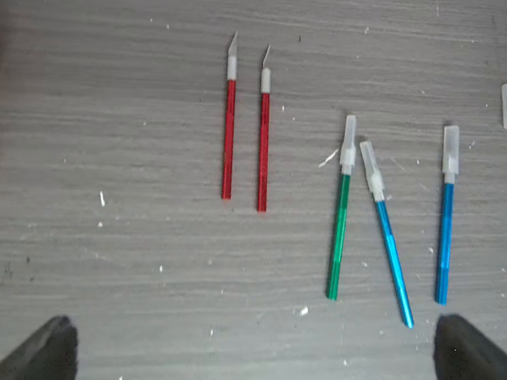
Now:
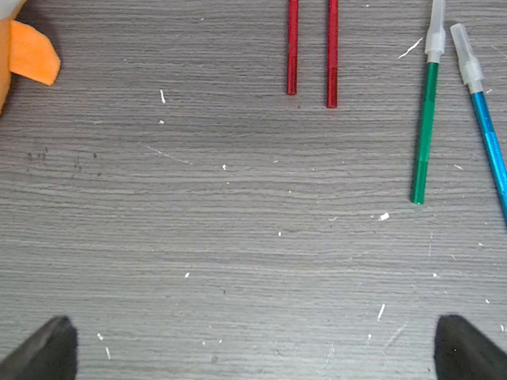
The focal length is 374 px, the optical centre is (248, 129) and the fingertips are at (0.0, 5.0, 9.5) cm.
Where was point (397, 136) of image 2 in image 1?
[316, 237]
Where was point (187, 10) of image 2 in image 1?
[129, 114]
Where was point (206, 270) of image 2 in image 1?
[140, 373]
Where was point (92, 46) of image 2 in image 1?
[31, 145]
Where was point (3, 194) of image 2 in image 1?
out of view
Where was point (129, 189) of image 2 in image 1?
[63, 294]
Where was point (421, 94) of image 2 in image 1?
[336, 200]
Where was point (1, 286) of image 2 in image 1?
out of view
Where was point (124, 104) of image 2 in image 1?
[62, 206]
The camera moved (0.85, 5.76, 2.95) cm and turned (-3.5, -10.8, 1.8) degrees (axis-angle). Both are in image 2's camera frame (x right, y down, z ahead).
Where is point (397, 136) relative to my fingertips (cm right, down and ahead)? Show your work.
Same point in image 1: (316, 237)
Lens distortion: small, but non-square pixels can throw off triangulation
Depth by eye ≈ 26.5 cm
Right of the camera = (x - centre x) × depth / focal length = (397 - 248) × 26.5 / 374 = 10.6 cm
Down from the camera = (y - centre y) × depth / focal length = (136 - 129) × 26.5 / 374 = 0.5 cm
From the fingertips = (right, down, depth) - fingertips = (10.6, 0.5, 26.5) - (0.0, 5.0, 9.5) = (10.6, -4.5, 17.0) cm
Is that point where the fingertips would close? no
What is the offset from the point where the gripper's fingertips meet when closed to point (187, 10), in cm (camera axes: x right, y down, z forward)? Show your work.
Same point in image 1: (129, 114)
Lens distortion: small, but non-square pixels can throw off triangulation
Depth by eye ≈ 28.8 cm
Right of the camera ≈ -4.7 cm
Down from the camera ≈ -8.6 cm
From the fingertips = (right, down, depth) - fingertips = (-4.7, -8.6, 28.8) - (0.0, 5.0, 9.5) = (-4.7, -13.6, 19.3) cm
Is that point where the fingertips would close? no
